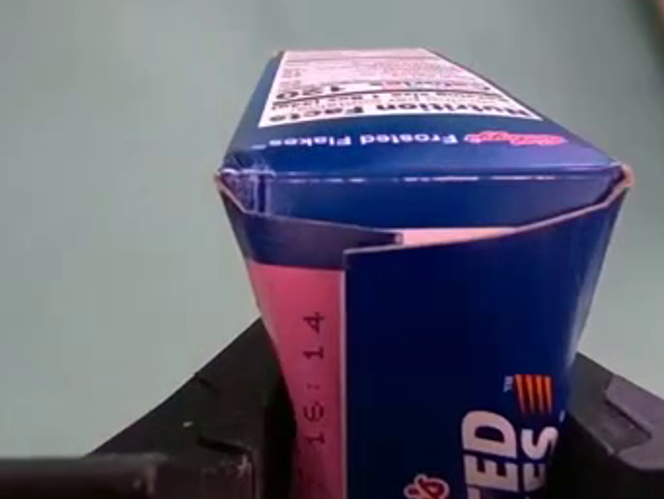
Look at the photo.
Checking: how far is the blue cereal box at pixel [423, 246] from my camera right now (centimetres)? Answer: It's roughly 6.0 cm from the lens.
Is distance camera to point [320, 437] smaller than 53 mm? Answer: No
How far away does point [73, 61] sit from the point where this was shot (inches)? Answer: I'd estimate 13.4 in.
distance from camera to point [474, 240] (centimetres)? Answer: 6.0 cm.
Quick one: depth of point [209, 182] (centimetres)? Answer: The depth is 31.2 cm.
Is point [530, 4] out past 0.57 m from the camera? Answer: No
